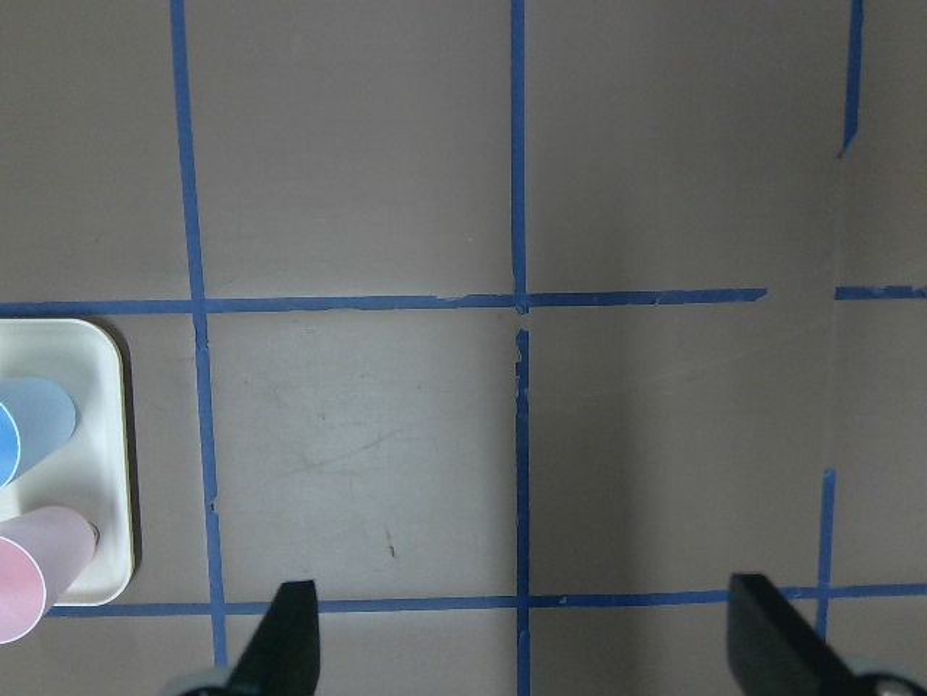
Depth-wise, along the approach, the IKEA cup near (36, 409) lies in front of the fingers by 29.3 cm.
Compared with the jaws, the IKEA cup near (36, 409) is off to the left.
